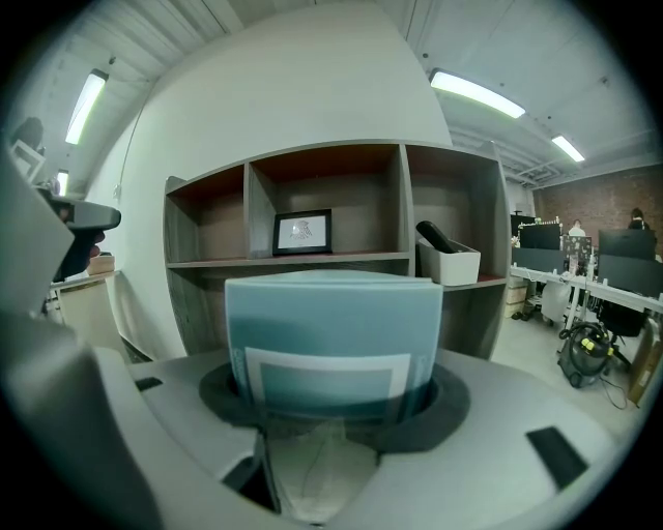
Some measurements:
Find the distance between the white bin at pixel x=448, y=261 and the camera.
24.7 centimetres
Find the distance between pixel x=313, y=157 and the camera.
28.4 centimetres
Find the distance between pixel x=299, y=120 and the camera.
37.6 centimetres
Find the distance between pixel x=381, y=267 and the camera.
37.8 centimetres
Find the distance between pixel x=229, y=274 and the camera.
43.6 centimetres
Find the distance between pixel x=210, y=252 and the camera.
43.7 centimetres
